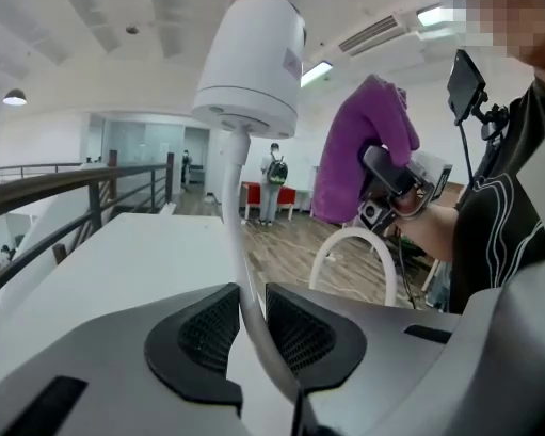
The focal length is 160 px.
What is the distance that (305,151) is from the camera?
4.705m

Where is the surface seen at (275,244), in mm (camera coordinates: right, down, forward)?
(59, 457, 2755)

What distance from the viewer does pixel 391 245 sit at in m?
3.080

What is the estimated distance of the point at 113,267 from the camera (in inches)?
13.89

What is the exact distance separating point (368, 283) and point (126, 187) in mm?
6309

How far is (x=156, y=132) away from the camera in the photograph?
4207mm

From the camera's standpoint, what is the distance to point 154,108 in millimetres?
2776

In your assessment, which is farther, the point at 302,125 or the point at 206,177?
the point at 206,177

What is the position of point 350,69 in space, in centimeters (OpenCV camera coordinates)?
(160.6, -278.4, 225.7)

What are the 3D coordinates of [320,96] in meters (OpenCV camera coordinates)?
(1.402, -3.267, 3.669)

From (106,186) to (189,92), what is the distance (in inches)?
120.29

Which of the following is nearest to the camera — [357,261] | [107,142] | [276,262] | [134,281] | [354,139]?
[354,139]

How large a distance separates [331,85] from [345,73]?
2.140 ft

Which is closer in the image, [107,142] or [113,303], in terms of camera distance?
[113,303]

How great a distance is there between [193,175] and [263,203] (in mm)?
4100

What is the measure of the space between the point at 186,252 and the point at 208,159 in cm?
565.9

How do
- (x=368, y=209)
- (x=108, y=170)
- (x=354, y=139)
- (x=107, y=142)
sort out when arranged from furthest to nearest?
(x=107, y=142) > (x=108, y=170) > (x=368, y=209) > (x=354, y=139)

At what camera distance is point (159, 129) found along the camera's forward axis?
421.9cm

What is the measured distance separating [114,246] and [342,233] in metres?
0.724

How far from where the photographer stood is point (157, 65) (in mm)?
2329

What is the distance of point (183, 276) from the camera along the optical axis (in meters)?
0.429

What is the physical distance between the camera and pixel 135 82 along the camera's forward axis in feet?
7.515

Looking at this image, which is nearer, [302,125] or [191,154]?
[302,125]
